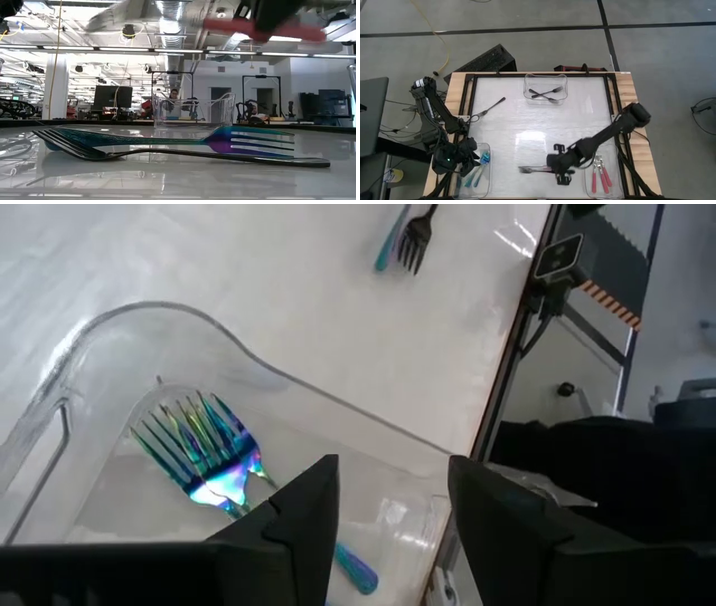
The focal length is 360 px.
Measured left/right from the fingertips, the iridescent fork near column 202, row 450 sits 12.1 centimetres left.
The camera sees the iridescent fork near column 202, row 450 at a depth of 25.1 centimetres.
